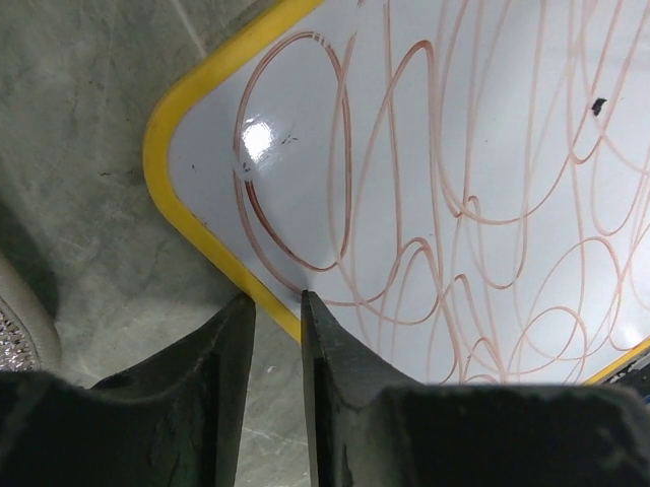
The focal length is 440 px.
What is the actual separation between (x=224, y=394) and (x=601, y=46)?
0.153 metres

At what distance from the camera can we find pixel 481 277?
185 millimetres

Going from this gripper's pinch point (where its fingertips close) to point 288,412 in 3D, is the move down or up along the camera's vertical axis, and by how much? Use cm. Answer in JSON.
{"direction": "down", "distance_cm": 5.6}

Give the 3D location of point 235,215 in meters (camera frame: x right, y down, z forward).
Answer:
(-0.027, -0.008, 0.128)

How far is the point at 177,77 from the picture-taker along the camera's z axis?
10.5 centimetres

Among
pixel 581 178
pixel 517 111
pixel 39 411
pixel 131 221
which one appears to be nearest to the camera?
pixel 39 411

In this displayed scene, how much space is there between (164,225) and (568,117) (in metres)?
0.138

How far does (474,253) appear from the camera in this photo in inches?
6.88

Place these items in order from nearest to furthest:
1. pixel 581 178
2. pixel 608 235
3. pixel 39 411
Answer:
pixel 39 411, pixel 581 178, pixel 608 235

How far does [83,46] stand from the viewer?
94mm

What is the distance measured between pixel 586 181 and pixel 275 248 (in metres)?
0.124

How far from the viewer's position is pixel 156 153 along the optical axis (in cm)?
11.0

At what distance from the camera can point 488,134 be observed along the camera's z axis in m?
0.146

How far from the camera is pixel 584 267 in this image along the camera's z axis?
20.8cm

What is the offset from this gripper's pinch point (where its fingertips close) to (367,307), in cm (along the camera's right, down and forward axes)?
(3.3, 0.6, 2.1)

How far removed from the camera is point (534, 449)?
3.2 cm

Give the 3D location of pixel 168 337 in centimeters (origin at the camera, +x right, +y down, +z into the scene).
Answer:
(-5.4, 3.2, 14.5)

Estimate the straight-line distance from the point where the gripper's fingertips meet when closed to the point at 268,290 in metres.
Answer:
0.003

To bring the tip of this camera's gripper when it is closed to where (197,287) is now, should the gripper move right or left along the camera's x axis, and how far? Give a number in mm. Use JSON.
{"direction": "left", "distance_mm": 24}

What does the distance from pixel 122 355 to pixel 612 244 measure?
0.211 meters

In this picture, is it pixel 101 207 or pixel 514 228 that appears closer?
pixel 101 207

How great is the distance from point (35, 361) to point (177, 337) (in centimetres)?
4.5

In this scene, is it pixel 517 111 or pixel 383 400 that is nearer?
pixel 383 400

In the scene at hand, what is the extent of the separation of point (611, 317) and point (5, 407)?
10.90 inches

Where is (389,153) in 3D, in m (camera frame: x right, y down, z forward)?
(0.019, -0.027, 0.136)

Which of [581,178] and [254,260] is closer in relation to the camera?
[254,260]

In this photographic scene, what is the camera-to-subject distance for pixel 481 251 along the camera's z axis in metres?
0.176
